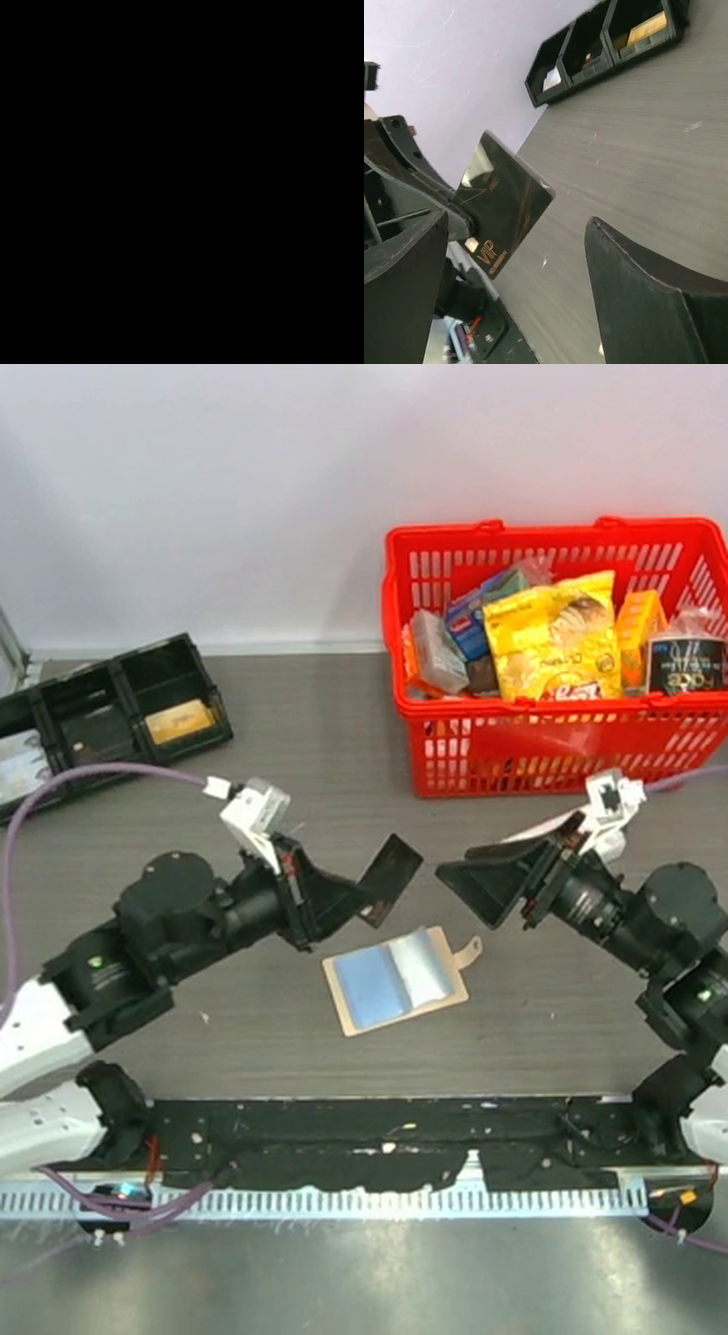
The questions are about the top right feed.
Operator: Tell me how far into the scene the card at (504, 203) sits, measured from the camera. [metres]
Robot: 0.184 metres
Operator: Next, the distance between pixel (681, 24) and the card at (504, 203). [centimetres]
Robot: 50.9 centimetres
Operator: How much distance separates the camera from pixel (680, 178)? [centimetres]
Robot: 41.5 centimetres
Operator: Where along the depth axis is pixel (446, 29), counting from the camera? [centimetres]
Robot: 71.2 centimetres
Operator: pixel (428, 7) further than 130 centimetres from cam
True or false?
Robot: false
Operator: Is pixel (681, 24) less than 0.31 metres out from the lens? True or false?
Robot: false
